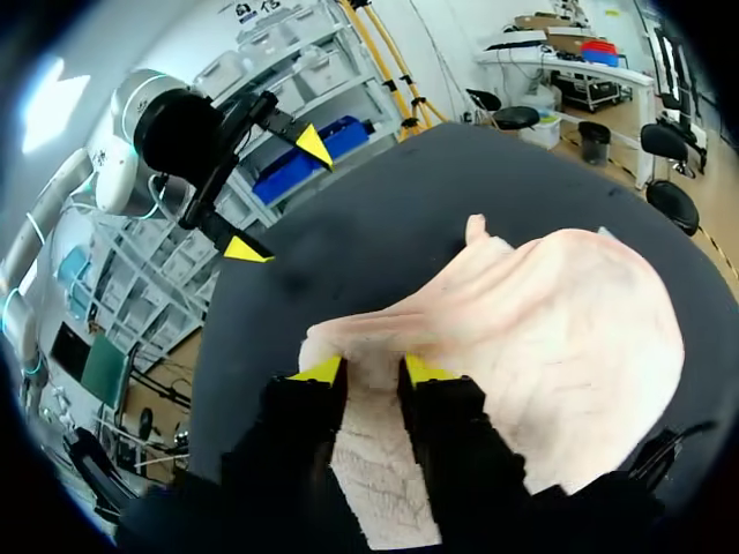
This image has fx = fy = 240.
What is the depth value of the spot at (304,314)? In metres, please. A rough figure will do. 0.28
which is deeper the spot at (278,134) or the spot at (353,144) spot at (353,144)
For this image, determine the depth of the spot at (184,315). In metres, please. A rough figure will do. 2.27
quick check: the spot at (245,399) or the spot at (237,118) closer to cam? spot at (237,118)
